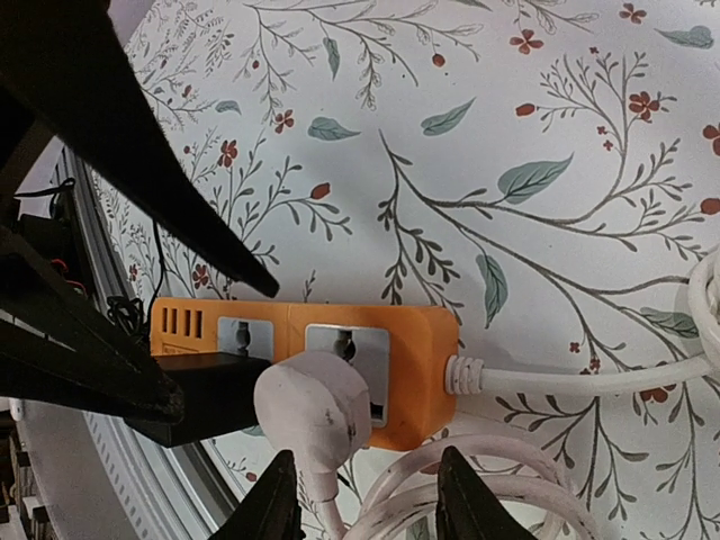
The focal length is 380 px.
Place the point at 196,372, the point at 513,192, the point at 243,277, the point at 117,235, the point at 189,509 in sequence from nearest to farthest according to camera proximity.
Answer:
1. the point at 243,277
2. the point at 196,372
3. the point at 513,192
4. the point at 189,509
5. the point at 117,235

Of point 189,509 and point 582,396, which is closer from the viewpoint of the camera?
point 582,396

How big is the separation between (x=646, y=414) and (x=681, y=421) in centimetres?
1.5

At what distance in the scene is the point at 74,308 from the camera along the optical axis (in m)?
0.077

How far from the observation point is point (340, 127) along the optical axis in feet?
0.593

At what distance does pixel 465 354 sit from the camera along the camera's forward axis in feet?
0.456

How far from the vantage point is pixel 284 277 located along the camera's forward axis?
18.6cm

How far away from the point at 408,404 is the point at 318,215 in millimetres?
100

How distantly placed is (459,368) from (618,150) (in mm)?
101

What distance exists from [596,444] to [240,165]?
0.737ft

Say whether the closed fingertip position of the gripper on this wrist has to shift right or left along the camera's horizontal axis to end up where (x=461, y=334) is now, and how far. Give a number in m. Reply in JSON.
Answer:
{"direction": "right", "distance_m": 0.037}

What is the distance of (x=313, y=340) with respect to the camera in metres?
0.135

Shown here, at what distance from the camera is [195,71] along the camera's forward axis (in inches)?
10.36

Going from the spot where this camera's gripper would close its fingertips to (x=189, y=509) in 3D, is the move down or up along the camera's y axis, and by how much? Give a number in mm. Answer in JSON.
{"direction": "down", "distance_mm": 111}

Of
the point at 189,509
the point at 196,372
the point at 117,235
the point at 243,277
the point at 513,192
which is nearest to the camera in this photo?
the point at 243,277

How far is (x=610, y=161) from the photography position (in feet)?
0.390

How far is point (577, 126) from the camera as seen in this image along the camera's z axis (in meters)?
0.126

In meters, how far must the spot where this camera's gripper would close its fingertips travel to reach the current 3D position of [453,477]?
0.026

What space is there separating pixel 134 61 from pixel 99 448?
416 millimetres

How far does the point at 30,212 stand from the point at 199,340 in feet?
1.814

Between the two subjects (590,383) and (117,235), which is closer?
(590,383)

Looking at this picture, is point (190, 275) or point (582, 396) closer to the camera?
point (582, 396)

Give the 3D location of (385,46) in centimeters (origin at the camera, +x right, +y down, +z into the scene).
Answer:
(1.2, -11.3, 17.4)

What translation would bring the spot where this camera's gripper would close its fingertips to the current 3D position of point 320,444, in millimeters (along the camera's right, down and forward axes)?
(-13, -4, 5)

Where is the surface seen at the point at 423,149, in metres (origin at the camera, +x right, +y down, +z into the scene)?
(0.026, -0.051, 0.158)

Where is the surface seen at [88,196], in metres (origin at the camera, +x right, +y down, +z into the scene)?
(-0.301, -0.079, 0.344)

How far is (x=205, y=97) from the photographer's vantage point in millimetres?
248
